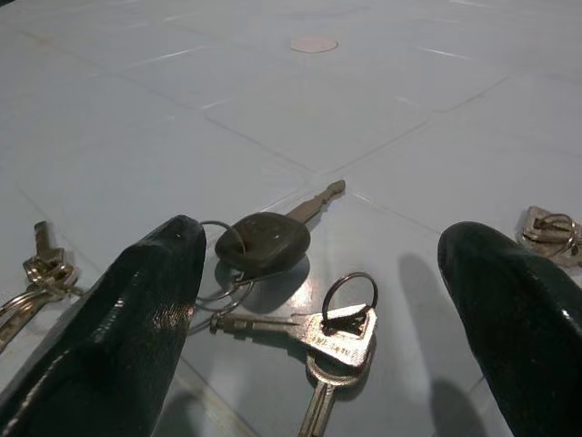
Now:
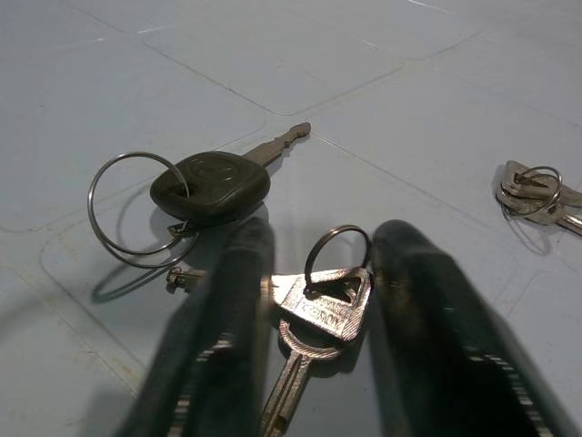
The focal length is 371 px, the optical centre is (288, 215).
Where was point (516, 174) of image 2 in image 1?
[537, 219]
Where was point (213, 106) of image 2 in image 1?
[262, 169]
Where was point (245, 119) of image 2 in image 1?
[289, 180]
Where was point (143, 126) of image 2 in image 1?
[207, 190]
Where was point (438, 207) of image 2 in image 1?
hidden
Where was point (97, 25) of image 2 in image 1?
[169, 105]
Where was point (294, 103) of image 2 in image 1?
[331, 162]
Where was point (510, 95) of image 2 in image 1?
[538, 139]
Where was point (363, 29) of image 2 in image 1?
[395, 86]
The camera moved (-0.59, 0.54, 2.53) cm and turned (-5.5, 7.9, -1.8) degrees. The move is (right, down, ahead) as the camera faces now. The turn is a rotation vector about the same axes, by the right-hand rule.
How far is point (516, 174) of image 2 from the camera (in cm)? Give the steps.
Same point in image 1: (537, 219)
Lens distortion: small
With the camera's turn undone = (537, 219) rotated by (5.5, -7.9, 1.8) degrees = (469, 191)
Shift in x = 469 - 516 = -47 px
Pixels from centre = 469 - 288 = 181 px
Depth = (focal length * move right - pixels from centre * move ahead) / shift = (371 * (-0.59) - 181 * 2.53) / (-47) = (-218.89 - 457.93) / (-47) = -676.82 / (-47) = 14.4 cm
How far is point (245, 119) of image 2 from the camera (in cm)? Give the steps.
Same point in image 1: (289, 180)
Lens distortion: small
With the camera's turn undone = (289, 180) rotated by (5.5, -7.9, 1.8) degrees = (239, 142)
Shift in y = 142 - 119 = 23 px
Pixels from centre = 142 - 215 = -73 px
Depth = (focal length * move down - pixels from centre * move ahead) / shift = (371 * 0.54 - (-73) * 2.53) / 23 = (200.34 - (-184.69)) / 23 = 385.03 / 23 = 16.7 cm
